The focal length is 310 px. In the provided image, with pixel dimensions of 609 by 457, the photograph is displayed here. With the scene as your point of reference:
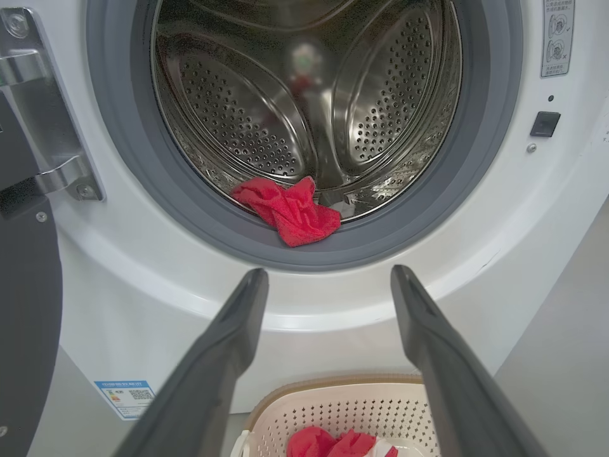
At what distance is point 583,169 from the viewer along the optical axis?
26.7 centimetres

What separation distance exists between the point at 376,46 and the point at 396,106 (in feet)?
0.334

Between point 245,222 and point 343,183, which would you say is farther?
point 343,183

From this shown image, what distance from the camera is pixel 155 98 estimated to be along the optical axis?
0.942ft

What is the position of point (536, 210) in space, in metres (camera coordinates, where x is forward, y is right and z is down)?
(0.297, 0.243, -0.020)

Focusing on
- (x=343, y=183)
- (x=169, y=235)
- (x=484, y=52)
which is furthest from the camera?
(x=343, y=183)

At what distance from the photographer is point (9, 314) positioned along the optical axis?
8.67 inches

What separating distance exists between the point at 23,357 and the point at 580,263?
3.949 ft

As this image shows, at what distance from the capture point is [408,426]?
1.472ft

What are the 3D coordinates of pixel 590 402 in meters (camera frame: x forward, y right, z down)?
(0.492, 0.540, 0.330)

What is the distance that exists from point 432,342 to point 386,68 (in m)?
0.550

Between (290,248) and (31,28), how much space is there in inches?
10.52

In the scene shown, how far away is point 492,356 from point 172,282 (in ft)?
1.525

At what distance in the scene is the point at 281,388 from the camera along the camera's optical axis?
40.5 centimetres

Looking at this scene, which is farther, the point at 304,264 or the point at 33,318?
the point at 304,264

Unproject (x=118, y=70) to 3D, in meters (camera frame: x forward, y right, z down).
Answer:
(0.242, -0.135, -0.116)

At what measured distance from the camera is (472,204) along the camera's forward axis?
31.0 cm

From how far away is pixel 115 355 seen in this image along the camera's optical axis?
0.395 meters

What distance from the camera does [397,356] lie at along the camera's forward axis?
1.374 feet

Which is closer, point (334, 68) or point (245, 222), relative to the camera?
point (245, 222)

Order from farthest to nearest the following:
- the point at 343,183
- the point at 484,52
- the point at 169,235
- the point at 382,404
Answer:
the point at 343,183 → the point at 382,404 → the point at 169,235 → the point at 484,52

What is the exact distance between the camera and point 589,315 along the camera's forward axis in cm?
66.3

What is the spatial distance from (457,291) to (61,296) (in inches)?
15.48
